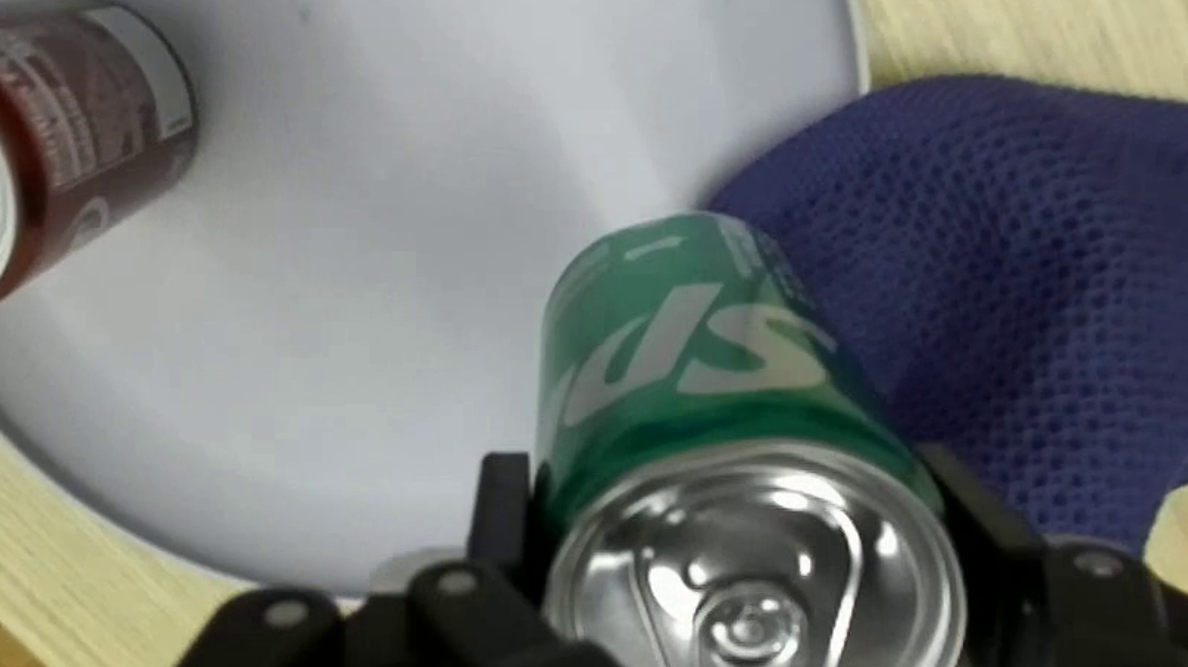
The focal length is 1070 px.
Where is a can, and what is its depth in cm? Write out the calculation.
Location: (754, 570)
Opposite edges: (537, 494), (925, 468)
Size in the image = sqrt((925 - 537)**2 + (494 - 468)**2) = 389 px
Physical size ~ 5.1 cm
Distance = focal length * physical size / size in the image = 1070 * 5.1 / 389 = 14.0 cm
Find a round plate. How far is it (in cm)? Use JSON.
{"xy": [500, 53], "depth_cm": 28.4}
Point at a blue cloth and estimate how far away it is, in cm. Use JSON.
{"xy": [1081, 254], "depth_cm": 25.2}
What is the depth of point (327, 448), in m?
0.329
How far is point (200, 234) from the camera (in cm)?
30.2
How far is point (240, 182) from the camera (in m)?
0.297
